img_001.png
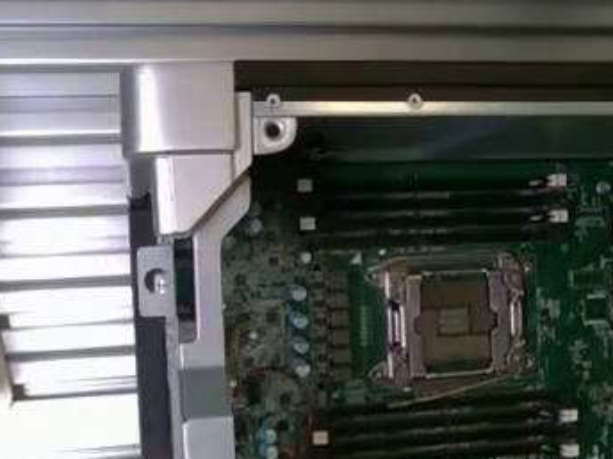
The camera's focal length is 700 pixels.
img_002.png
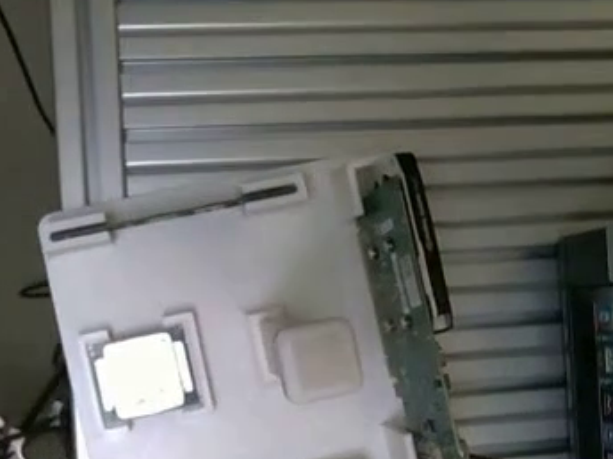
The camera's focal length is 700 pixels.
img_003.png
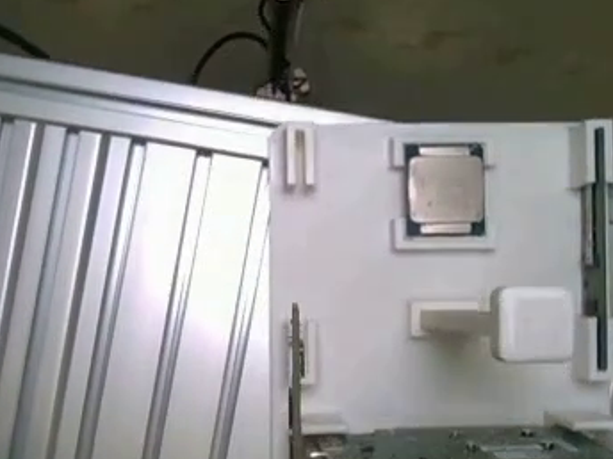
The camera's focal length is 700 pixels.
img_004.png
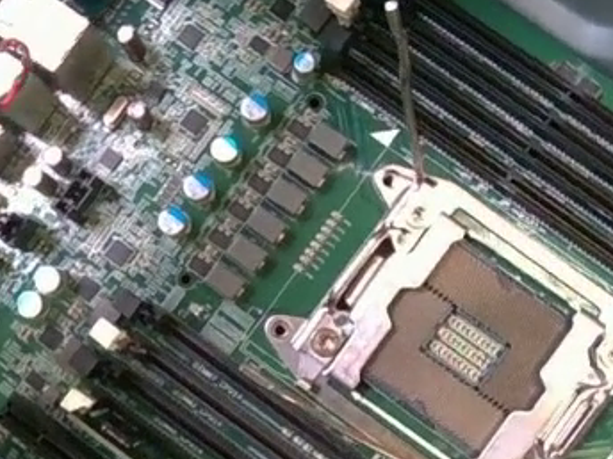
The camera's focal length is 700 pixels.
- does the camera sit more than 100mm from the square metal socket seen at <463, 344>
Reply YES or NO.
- YES.
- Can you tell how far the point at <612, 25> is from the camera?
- Approximately 212mm.
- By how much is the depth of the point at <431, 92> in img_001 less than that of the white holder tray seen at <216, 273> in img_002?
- 139mm.
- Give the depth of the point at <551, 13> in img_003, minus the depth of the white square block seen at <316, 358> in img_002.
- 1127mm.
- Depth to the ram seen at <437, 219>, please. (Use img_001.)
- Approximately 413mm.
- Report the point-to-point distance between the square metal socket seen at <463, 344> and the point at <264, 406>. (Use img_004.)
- Approximately 62mm.
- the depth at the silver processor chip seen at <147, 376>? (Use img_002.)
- Approximately 369mm.
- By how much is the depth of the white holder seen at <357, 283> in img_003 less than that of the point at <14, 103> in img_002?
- 824mm.
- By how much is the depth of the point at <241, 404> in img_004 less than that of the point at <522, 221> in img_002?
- 237mm.
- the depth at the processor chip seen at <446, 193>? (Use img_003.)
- Approximately 406mm.
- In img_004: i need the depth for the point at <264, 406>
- Approximately 204mm.
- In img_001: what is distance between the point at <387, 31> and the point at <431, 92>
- Approximately 194mm.
